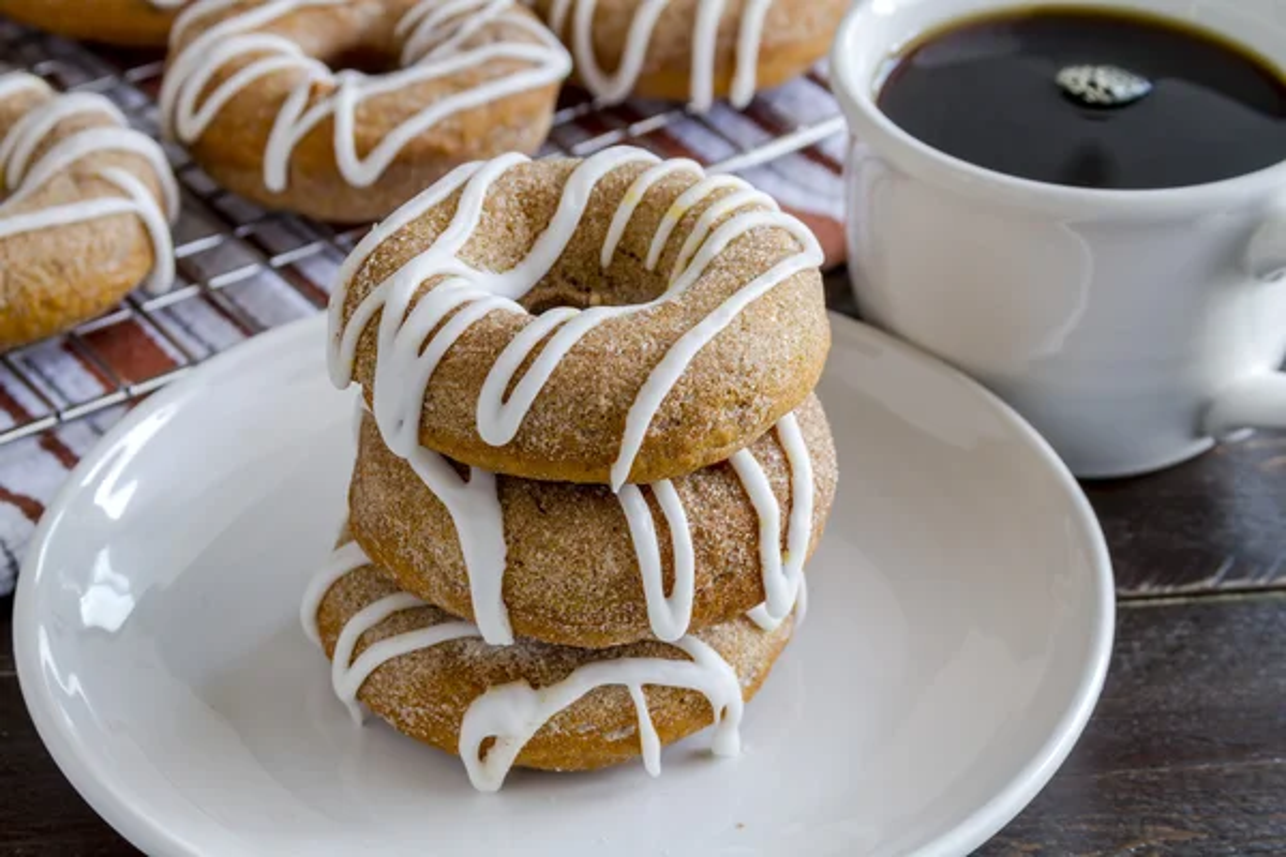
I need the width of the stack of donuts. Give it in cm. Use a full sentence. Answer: To grasp the stack of donuts, the gripper must open about 8.1 cm.
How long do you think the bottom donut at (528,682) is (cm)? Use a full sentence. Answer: The maximum extent of the bottom donut at (528,682) is roughly 7.3 cm.
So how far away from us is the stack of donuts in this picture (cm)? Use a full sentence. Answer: Judging by eye, the stack of donuts is 37.7 cm from the camera.
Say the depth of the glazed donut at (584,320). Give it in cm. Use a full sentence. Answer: Judging by eye, the glazed donut at (584,320) is 38.2 cm from the camera.
